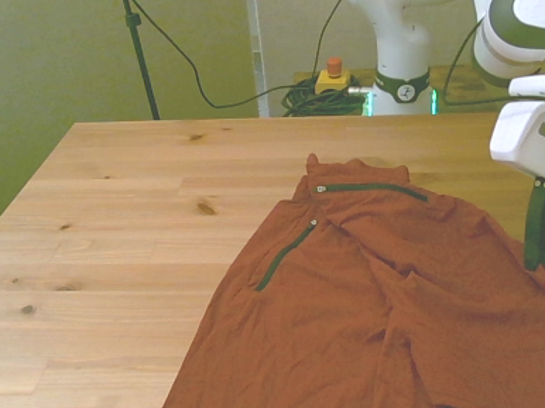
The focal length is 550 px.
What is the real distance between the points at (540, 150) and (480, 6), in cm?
26.1
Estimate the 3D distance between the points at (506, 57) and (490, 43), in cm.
2.5
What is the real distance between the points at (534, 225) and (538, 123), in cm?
11.5
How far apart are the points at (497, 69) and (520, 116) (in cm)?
14.4
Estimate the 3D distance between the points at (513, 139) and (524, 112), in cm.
3.1
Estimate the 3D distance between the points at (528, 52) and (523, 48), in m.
0.01
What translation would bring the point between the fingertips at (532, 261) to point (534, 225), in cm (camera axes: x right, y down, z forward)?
0.1, -4.1, -0.2
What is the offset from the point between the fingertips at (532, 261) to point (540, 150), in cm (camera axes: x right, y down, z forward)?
-0.3, -12.5, -2.8
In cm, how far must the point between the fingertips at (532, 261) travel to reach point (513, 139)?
14.9
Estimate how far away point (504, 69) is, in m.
0.69
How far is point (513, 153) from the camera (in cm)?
57.7
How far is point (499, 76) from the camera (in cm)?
72.2
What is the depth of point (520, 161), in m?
0.59
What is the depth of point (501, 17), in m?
0.62
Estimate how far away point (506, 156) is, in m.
0.59
